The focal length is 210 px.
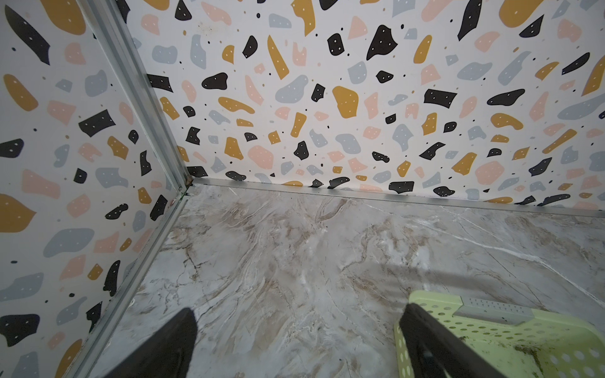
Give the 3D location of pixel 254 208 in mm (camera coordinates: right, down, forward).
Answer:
(-96, 31, 444)

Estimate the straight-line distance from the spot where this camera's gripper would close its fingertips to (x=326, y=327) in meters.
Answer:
0.251

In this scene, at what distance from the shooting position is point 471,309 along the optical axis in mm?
253

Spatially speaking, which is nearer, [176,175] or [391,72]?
[391,72]

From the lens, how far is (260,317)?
1.021 ft

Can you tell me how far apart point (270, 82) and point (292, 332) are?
37.1cm

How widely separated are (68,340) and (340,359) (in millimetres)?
389

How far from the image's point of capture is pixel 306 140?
43.1 cm

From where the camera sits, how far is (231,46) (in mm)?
332

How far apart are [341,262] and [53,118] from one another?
450 millimetres

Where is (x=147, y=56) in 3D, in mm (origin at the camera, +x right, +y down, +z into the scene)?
(-252, -212, 350)

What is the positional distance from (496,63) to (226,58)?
0.420 m

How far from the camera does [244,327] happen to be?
0.303 metres

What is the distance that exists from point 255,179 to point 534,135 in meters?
0.562

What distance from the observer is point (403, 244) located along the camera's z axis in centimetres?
39.9

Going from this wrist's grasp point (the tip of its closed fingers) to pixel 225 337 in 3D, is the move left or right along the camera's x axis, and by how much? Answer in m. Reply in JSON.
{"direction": "left", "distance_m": 0.103}

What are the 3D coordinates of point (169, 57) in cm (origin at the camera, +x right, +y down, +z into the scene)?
(-21.5, -20.9, 34.9)

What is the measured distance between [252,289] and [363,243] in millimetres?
212

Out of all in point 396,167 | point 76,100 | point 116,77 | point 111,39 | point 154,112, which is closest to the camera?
point 76,100

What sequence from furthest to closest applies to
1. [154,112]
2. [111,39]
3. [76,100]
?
[154,112] > [111,39] > [76,100]

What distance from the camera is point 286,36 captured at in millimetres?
316

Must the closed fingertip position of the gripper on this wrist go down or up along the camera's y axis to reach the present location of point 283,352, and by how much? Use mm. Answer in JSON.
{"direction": "down", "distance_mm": 151}

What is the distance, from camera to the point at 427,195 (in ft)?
1.673

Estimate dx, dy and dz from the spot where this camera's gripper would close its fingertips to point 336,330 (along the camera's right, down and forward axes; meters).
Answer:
(0.052, 0.134, 0.207)

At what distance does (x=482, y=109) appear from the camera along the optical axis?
1.210ft
